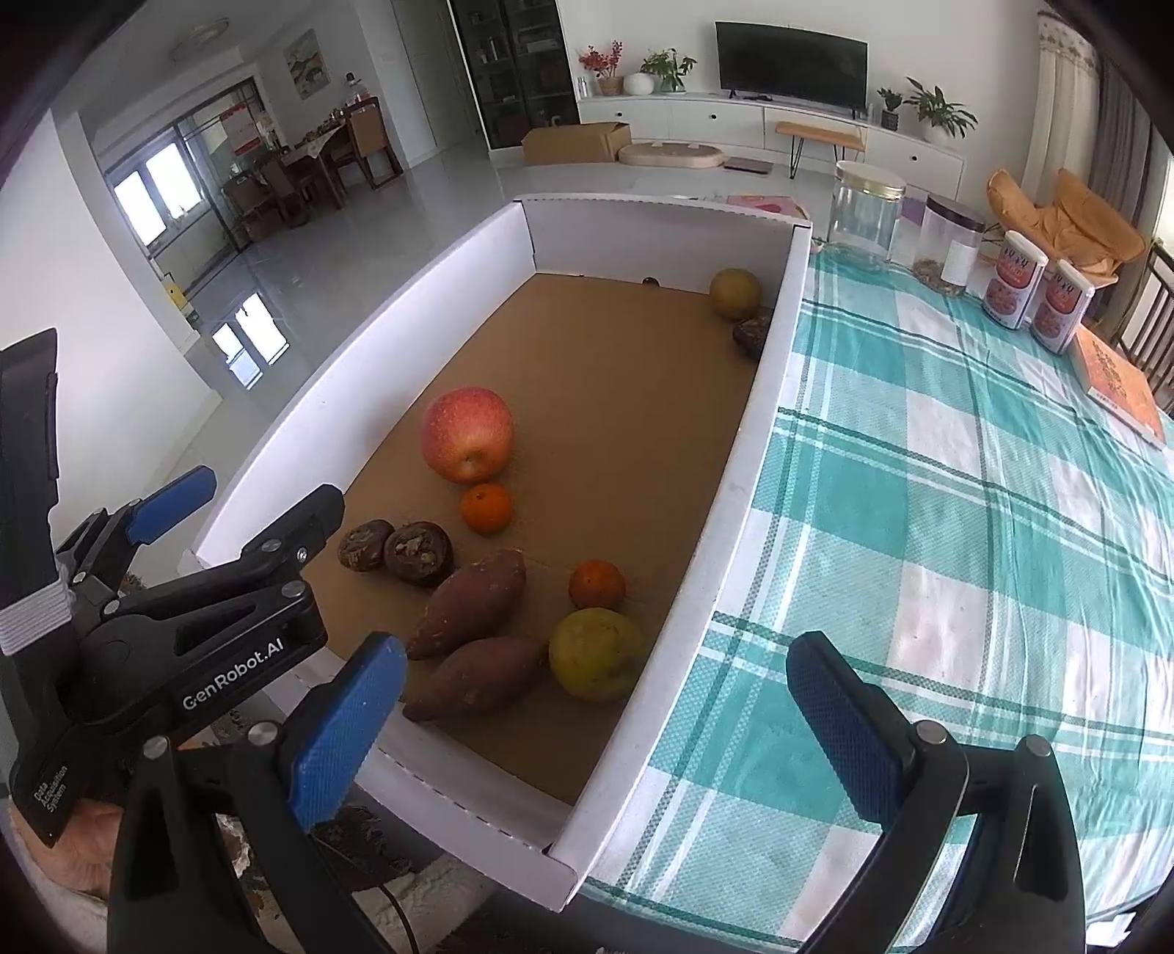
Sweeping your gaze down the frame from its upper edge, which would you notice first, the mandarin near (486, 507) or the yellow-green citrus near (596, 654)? the mandarin
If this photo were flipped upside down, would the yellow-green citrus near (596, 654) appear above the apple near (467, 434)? yes
